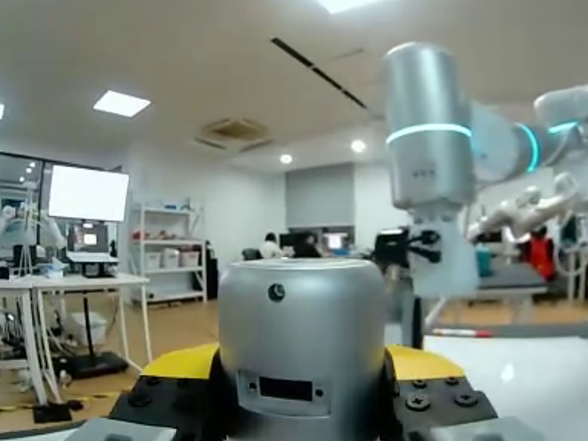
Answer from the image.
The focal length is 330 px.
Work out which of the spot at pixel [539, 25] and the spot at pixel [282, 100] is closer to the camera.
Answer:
the spot at pixel [539, 25]
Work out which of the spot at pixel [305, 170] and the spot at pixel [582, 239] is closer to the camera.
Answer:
the spot at pixel [582, 239]
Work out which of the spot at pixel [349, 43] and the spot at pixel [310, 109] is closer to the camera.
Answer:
the spot at pixel [349, 43]
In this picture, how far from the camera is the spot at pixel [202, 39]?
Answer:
2.37 metres
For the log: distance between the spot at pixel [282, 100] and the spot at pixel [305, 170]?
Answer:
2.60 metres
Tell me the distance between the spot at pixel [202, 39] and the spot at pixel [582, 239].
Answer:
5.64 metres
